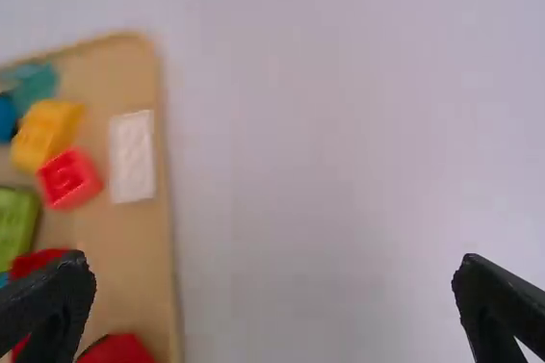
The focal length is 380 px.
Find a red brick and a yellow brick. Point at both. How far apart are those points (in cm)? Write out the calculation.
Red brick: at (70, 178), depth ~ 25.8 cm
Yellow brick: at (46, 135), depth ~ 27.4 cm
Offset across the image ~ 4.0 cm
Depth offset = 27.4 - 25.8 = 1.6 cm
Distance = sqrt(offset across the image**2 + depth offset**2) = sqrt(4.0**2 + 1.6**2) = 4.3 cm
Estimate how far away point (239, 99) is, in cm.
27.8
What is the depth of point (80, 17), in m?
0.333
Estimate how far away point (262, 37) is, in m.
0.290
